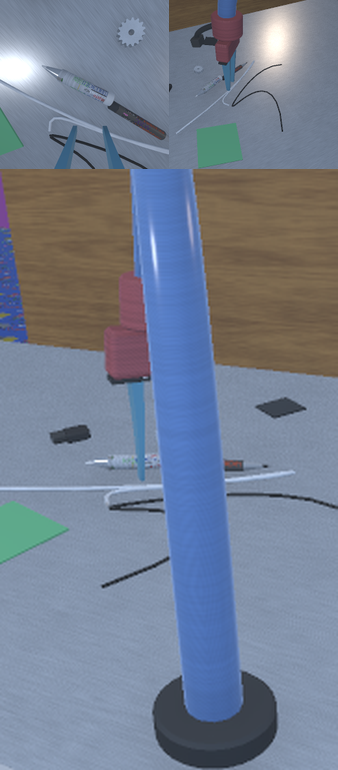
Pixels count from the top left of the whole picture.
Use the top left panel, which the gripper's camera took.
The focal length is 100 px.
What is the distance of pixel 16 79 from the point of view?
155 millimetres

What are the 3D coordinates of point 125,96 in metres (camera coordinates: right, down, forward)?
(0.057, 0.016, 0.135)

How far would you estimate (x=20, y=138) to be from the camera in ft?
0.573

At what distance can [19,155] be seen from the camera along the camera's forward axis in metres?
0.182

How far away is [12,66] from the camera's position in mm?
152

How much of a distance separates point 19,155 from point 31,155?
0.078 ft

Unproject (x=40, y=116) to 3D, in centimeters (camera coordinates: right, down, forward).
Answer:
(-7.0, 5.1, 16.1)

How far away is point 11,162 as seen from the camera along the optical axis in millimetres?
187

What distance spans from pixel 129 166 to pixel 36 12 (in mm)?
261

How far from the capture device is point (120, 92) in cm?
13.5

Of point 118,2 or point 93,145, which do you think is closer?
point 118,2

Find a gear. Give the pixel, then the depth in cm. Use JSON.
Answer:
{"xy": [133, 29], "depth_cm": 11.0}

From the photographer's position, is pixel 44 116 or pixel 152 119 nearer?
pixel 152 119

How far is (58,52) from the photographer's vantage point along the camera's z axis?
0.138m

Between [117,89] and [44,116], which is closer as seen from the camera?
[117,89]

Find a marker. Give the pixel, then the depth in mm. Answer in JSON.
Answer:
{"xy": [82, 85], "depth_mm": 123}

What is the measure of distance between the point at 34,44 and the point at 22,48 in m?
0.019

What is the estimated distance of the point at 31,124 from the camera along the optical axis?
0.166 m
